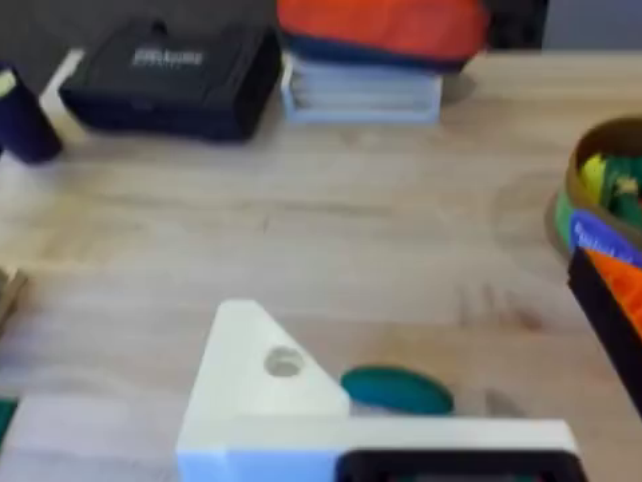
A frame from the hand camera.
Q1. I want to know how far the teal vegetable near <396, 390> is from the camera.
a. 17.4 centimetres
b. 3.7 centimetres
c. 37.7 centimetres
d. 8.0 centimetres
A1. c

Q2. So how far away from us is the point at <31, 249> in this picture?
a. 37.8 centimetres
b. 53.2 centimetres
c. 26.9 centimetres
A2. b

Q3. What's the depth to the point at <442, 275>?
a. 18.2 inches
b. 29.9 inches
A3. a

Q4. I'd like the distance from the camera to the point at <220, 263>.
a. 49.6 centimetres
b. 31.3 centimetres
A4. a

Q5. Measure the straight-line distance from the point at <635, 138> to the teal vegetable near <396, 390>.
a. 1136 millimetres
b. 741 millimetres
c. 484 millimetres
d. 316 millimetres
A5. d

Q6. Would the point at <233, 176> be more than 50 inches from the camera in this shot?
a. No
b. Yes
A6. a

